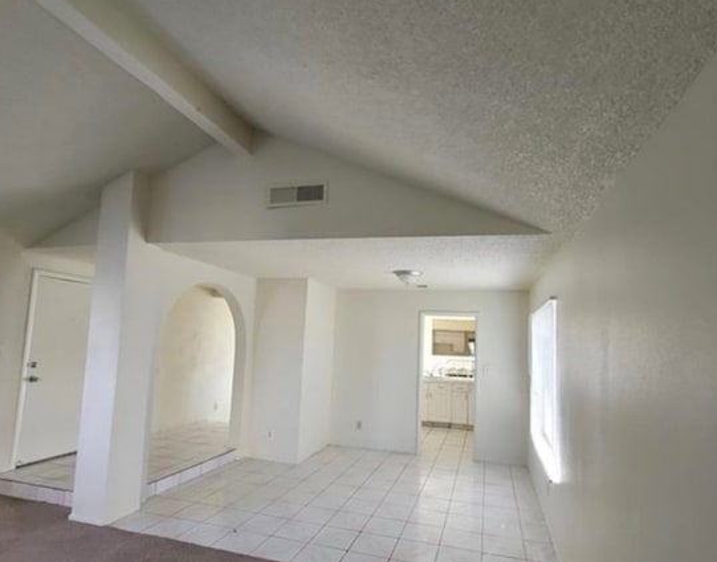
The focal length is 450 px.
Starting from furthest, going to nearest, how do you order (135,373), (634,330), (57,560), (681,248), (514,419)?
(514,419)
(135,373)
(57,560)
(634,330)
(681,248)

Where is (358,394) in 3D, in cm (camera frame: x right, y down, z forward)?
(1, 157, 621)

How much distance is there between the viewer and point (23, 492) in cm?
402

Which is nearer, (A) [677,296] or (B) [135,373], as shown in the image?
(A) [677,296]

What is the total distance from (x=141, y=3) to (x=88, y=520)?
11.8ft

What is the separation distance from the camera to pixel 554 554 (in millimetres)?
3146

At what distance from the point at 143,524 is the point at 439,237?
316 cm

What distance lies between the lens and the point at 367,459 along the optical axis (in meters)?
5.57

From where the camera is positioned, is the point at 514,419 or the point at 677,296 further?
the point at 514,419

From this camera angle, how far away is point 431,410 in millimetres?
7484

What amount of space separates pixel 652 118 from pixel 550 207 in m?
1.06

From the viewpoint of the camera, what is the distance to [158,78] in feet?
7.79

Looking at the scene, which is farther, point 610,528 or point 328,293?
point 328,293

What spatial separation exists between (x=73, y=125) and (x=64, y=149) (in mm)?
320

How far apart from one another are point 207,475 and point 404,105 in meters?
4.40

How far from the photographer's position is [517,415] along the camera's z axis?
5535 millimetres

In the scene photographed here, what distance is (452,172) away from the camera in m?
2.52

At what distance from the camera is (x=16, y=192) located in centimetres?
367

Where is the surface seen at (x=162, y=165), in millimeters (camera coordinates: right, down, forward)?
(-1632, -969, 3757)

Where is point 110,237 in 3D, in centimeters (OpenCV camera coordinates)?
(-204, -36, 373)

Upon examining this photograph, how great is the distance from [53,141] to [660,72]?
359 centimetres

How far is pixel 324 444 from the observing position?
611cm

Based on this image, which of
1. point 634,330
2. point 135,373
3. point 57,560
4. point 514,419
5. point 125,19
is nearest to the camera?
point 634,330
